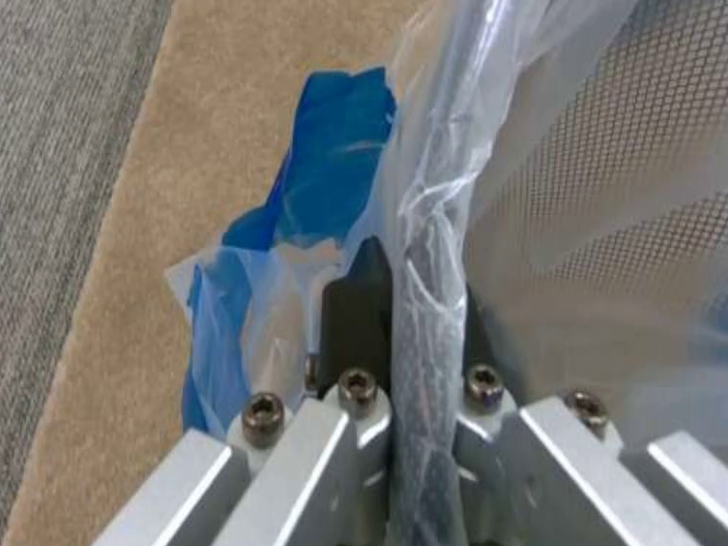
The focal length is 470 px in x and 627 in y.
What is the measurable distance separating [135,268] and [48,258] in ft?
0.24

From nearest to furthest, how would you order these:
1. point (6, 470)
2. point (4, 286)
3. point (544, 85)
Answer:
point (544, 85) < point (6, 470) < point (4, 286)

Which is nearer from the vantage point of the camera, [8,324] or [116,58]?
[8,324]

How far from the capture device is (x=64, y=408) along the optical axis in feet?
1.18

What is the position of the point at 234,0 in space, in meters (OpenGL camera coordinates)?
(-0.150, 0.236, -0.536)

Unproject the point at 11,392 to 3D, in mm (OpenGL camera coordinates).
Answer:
(-277, -70, -354)

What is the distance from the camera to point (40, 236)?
15.66 inches

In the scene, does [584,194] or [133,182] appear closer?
[584,194]

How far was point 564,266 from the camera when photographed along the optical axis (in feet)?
0.74

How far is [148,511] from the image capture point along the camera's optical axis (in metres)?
0.07

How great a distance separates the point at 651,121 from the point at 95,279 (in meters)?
0.41

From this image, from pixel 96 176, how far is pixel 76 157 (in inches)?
0.91

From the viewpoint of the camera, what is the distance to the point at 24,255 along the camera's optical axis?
389 millimetres

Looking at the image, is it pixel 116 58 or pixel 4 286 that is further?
pixel 116 58

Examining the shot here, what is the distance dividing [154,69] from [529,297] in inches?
16.56

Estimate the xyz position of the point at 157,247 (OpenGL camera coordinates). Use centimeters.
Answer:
(-18.9, 1.8, -42.2)

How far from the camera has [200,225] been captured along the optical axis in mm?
441

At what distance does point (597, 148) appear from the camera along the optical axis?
0.641 ft

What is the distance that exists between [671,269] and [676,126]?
5.2 cm

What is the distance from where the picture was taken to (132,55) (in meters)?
0.48

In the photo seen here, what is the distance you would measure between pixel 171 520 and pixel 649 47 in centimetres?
18.8

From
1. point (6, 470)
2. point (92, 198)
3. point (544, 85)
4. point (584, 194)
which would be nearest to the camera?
point (544, 85)

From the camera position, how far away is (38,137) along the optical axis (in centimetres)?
42.4
